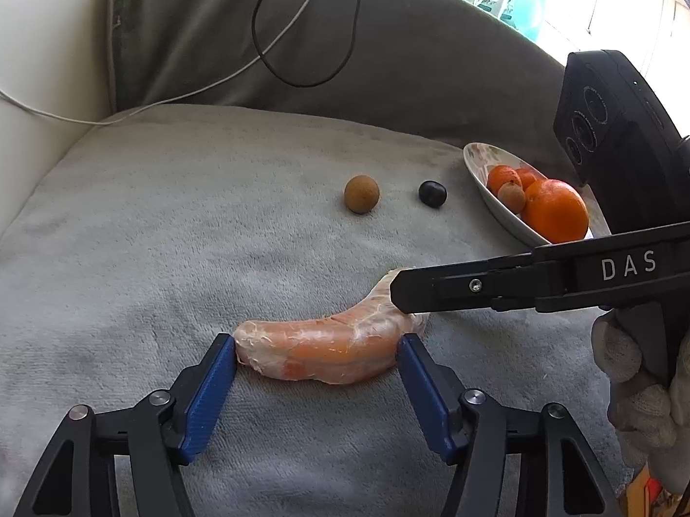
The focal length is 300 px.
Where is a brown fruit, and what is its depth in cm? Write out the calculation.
Location: (362, 192)
Opposite edges: (345, 186), (377, 202)
Apparent size = sqrt((377 - 345)^2 + (202 - 186)^2) = 36 px
True size: about 2.5 cm
Distance from the camera = focal length * true size / apparent size = 300 * 2.5 / 36 = 20.8 cm
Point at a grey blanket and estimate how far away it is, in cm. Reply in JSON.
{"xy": [181, 223], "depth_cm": 16.6}
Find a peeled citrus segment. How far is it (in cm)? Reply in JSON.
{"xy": [343, 348], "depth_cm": 11.2}
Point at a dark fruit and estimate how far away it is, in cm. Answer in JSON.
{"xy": [433, 194], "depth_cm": 22.3}
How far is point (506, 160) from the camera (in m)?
0.295
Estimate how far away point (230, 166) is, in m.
0.213
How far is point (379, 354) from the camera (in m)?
0.116
